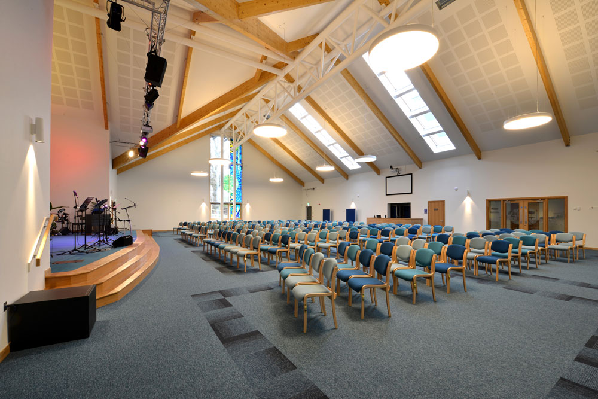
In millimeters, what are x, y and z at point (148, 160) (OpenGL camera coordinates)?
(-9848, 2535, -16859)

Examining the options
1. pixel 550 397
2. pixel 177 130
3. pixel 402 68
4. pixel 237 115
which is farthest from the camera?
pixel 237 115

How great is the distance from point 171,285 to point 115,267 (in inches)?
43.2

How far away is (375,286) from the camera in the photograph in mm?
3570

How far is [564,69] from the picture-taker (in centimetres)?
781

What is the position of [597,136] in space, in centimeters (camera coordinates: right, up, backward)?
(1071, 227, -927)

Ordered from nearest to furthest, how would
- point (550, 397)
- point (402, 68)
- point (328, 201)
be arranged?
point (550, 397), point (402, 68), point (328, 201)

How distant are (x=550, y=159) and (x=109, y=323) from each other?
579 inches

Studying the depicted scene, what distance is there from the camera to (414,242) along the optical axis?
559cm

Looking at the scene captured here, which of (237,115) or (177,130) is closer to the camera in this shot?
(177,130)

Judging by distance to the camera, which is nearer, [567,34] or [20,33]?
[20,33]

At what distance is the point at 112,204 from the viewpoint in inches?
400

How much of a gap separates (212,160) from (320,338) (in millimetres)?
10688

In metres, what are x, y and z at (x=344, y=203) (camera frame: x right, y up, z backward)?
(3.39, -0.27, -19.44)

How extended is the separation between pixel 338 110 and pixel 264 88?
157 inches

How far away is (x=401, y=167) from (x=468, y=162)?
363 centimetres

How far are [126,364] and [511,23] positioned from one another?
11022 mm

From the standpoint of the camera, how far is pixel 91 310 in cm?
319

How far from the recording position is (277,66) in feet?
32.7

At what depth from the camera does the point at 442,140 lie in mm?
12914

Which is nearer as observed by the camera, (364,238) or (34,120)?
(34,120)

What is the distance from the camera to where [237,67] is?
934cm

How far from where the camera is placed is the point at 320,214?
852 inches
